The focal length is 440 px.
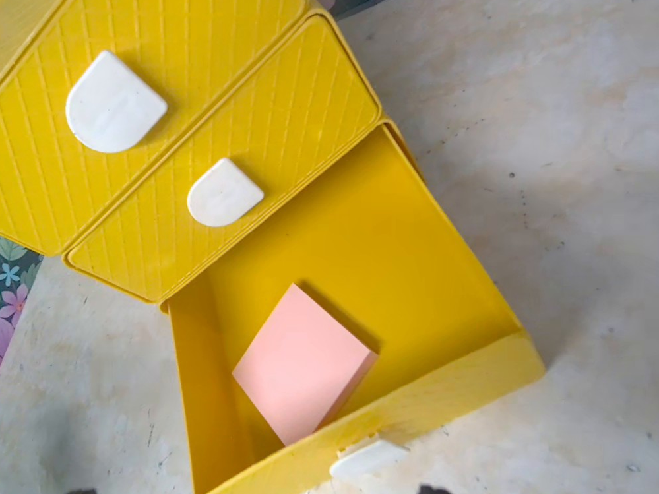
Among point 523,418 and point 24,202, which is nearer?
point 24,202

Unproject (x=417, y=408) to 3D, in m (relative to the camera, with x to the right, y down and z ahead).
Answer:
(0.038, 0.070, 0.214)

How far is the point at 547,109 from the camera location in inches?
11.93

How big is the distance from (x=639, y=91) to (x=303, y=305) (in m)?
0.22

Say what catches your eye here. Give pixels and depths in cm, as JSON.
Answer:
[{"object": "yellow drawer", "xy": [137, 80], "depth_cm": 17.3}]

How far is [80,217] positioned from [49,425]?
32.9cm

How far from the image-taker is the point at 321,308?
299 millimetres

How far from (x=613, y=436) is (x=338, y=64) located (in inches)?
7.80

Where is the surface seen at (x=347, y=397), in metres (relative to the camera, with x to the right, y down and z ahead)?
(0.009, 0.086, 0.277)

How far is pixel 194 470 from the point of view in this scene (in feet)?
0.75

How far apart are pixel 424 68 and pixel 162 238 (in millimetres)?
240

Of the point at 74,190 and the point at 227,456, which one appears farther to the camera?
the point at 227,456

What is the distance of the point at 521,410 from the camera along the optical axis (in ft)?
0.78

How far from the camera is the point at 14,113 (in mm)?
166

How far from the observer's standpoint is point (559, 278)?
25.7cm

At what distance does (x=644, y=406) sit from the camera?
0.22 meters

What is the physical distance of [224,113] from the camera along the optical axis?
0.21 metres

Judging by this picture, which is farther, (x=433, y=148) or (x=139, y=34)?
(x=433, y=148)
